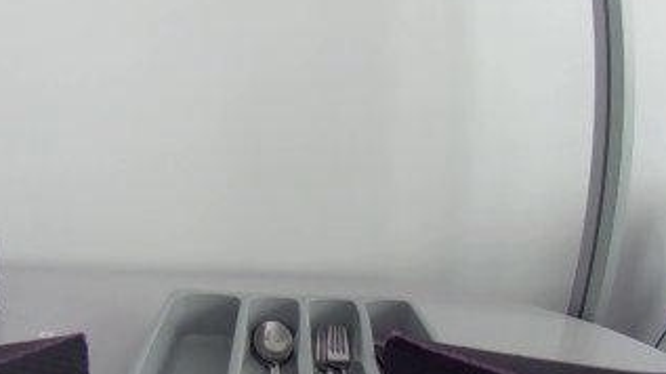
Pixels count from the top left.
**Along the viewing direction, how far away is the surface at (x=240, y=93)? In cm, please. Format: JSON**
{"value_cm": 75.9}

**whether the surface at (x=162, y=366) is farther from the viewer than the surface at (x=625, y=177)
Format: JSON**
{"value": false}

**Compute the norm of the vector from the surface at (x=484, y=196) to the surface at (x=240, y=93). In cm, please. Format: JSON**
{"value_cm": 47.6}

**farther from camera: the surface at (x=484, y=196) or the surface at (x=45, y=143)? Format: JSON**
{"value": "surface at (x=484, y=196)"}

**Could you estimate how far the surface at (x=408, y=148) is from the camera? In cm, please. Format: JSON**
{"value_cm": 82.6}

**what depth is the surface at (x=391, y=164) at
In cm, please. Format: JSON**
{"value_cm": 82.4}

